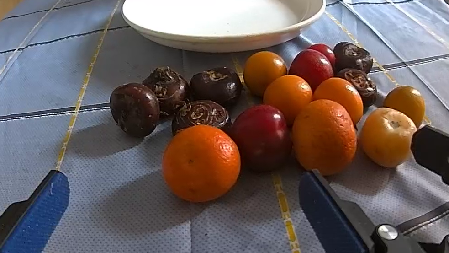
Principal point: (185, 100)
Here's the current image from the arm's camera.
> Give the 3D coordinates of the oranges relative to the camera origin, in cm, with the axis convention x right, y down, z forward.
(0.9, 3.5, 14.6)
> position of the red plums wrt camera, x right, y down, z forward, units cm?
(4.6, 2.5, 16.0)
